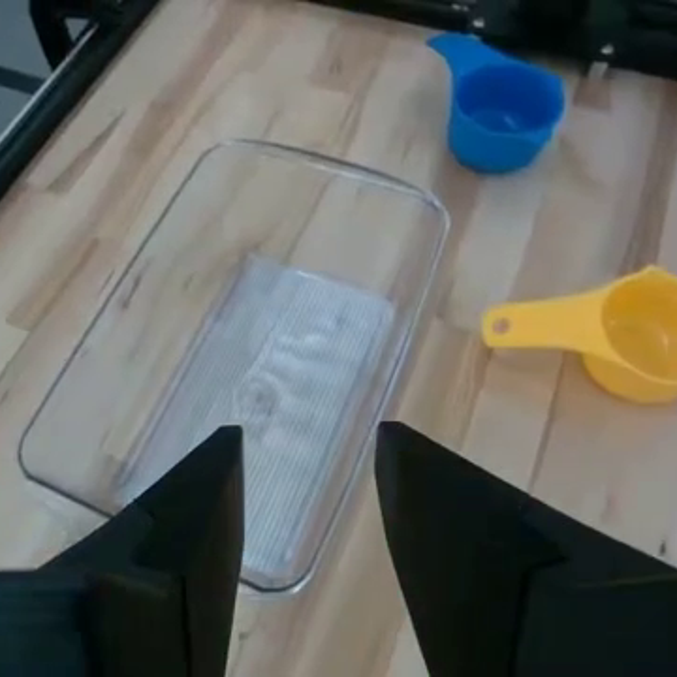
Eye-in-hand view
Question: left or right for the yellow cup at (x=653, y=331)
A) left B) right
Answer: B

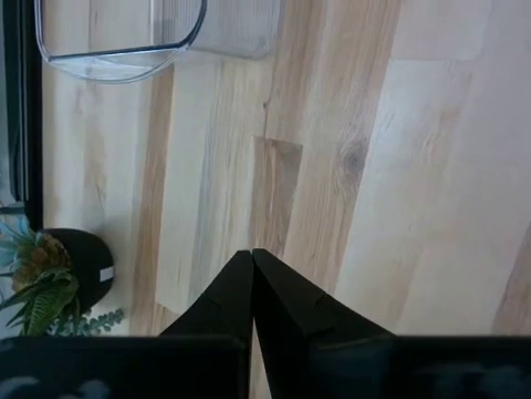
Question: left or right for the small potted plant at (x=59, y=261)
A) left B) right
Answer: A

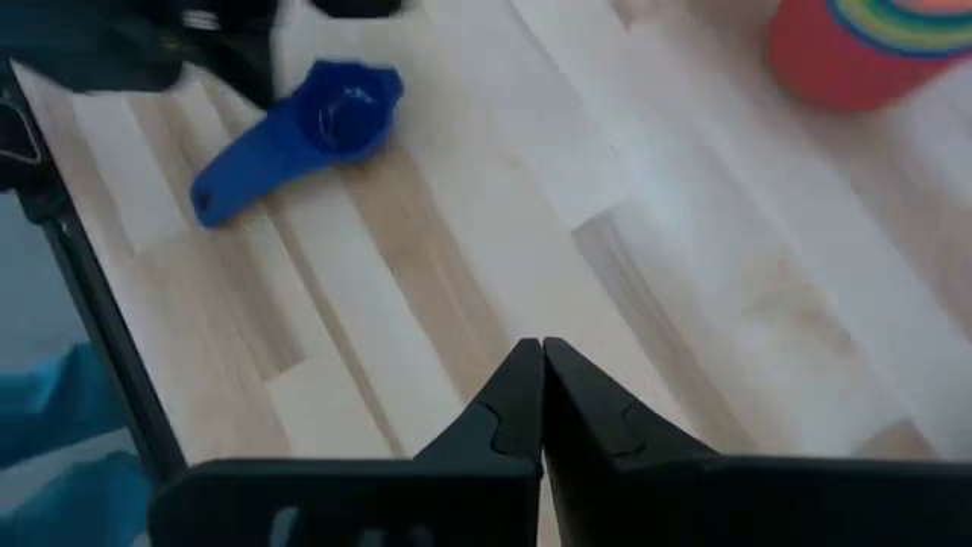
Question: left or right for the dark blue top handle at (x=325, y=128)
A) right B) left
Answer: B

